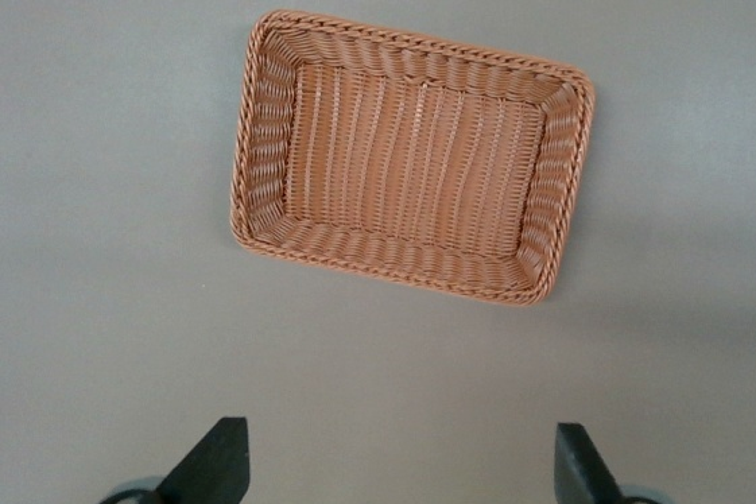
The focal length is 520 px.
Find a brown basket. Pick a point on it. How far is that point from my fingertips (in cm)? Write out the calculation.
Where the fingertips would meet: at (402, 451), depth ≈ 16.4 cm
Brown basket: at (406, 156), depth ≈ 57.8 cm
Forward = object depth - fingertip depth = 57.8 - 16.4 = 41.4 cm
Right of the fingertips ≈ -2.2 cm
Down from the fingertips ≈ -16.9 cm
Distance = √(forward² + right² + down²) = √(41.4² + (-2.2)² + (-16.9)²) = 44.8 cm
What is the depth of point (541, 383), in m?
0.628
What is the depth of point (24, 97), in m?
0.585
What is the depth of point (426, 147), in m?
0.575
